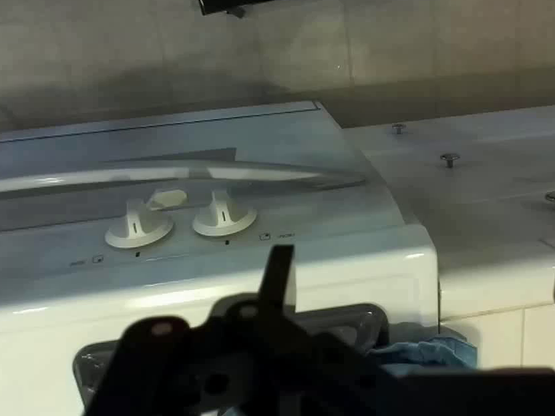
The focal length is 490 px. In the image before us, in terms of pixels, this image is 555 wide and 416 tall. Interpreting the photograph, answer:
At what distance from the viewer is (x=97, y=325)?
0.430m

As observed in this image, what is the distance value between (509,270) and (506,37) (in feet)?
3.649

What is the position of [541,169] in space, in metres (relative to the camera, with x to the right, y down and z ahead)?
(0.383, -0.056, 0.673)

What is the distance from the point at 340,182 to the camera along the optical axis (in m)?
0.567

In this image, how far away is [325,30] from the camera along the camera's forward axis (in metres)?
1.309

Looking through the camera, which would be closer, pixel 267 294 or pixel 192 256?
pixel 267 294

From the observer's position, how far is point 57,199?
0.633 metres

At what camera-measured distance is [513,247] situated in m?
0.461

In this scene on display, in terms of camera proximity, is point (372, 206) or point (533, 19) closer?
point (372, 206)

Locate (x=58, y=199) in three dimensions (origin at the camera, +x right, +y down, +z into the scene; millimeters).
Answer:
(-263, -11, 633)

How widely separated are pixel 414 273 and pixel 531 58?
1.190 meters

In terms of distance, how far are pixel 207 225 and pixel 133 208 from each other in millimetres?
67

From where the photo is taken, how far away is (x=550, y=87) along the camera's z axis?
134.0 centimetres

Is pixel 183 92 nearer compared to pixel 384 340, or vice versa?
pixel 384 340

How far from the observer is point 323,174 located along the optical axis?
569 mm

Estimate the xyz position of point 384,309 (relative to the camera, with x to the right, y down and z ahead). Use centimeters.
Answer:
(9.5, 9.0, 42.8)

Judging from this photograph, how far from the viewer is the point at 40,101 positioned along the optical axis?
138.5cm

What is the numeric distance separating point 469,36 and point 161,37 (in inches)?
32.80

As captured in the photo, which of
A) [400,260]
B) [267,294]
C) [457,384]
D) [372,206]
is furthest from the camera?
[372,206]

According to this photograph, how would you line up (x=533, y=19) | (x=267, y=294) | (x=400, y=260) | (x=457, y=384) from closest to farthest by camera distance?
(x=457, y=384), (x=267, y=294), (x=400, y=260), (x=533, y=19)

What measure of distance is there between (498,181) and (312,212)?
31.1 centimetres

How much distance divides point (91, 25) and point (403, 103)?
2.786ft

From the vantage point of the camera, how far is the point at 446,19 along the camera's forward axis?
4.238 feet
